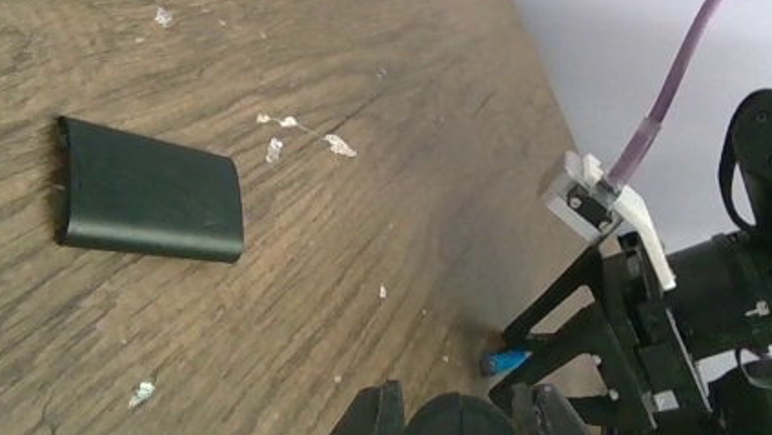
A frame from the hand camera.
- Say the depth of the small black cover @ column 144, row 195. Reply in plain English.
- Depth: 21.8 cm.
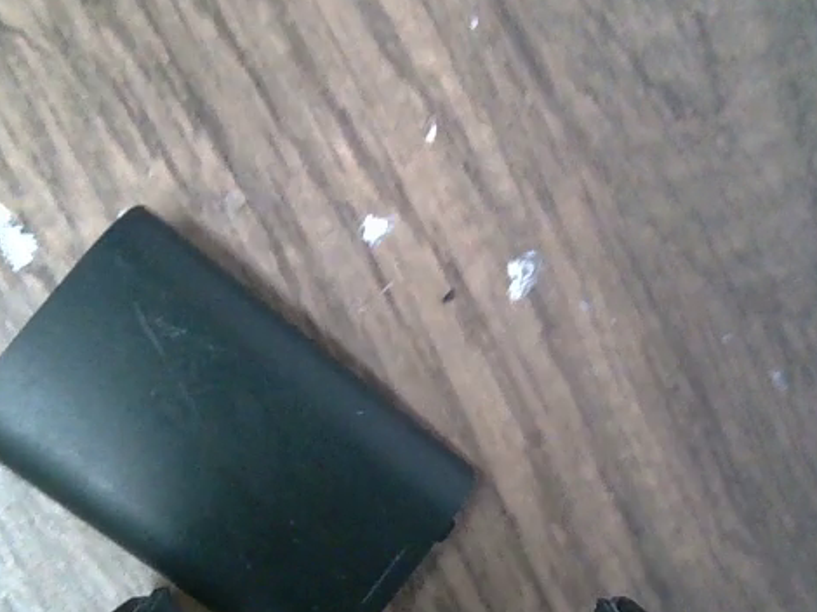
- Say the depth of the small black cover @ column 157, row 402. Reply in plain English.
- Depth: 8.9 cm.
